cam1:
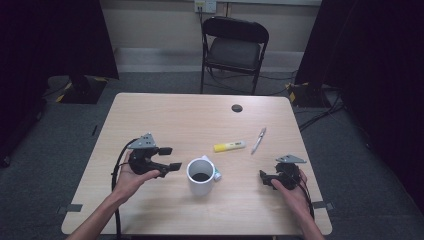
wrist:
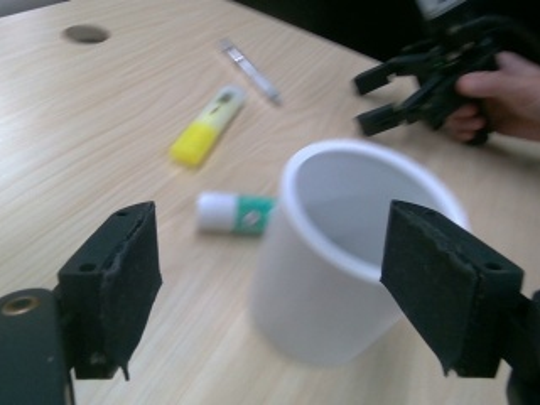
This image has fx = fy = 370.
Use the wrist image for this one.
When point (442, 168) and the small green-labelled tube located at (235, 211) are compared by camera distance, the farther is point (442, 168).
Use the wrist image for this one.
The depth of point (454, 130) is forty-one centimetres.
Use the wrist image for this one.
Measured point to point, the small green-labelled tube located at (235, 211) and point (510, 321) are nineteen centimetres apart.
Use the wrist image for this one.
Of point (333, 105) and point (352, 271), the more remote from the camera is point (333, 105).
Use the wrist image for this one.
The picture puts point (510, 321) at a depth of seven centimetres.
